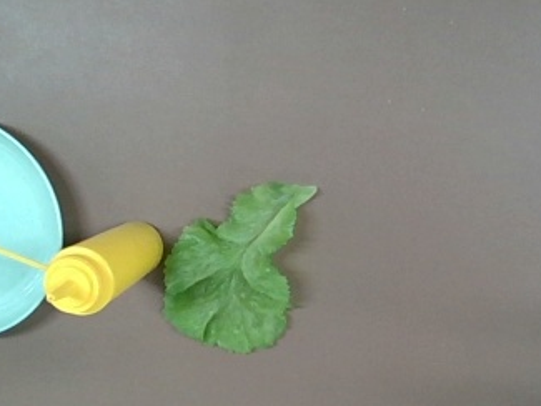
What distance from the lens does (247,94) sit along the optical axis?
55.1 cm

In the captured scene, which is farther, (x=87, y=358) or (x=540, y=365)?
(x=87, y=358)

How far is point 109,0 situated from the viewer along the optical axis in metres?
0.556

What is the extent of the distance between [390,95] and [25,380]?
420 mm

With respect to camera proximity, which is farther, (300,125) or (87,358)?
(87,358)

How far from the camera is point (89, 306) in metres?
0.426

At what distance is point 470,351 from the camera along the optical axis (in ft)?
1.806

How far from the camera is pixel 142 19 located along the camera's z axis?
0.555m

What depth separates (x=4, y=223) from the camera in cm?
58.0

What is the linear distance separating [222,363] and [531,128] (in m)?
0.336

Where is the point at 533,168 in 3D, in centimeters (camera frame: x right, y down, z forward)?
(21.9, -2.8, 53.0)

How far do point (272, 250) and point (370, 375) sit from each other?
0.145m

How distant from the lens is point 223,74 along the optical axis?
552 mm

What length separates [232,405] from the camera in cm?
58.0

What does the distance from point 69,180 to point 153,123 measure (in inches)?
3.59

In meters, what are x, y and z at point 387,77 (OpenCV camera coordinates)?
(0.096, -0.102, 0.537)

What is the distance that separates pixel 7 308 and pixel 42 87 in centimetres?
19.6

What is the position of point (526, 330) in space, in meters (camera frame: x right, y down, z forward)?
(0.224, 0.111, 0.543)

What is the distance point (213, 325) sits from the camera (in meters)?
0.566

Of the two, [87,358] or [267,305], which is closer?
[267,305]

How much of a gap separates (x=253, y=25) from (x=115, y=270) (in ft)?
0.769
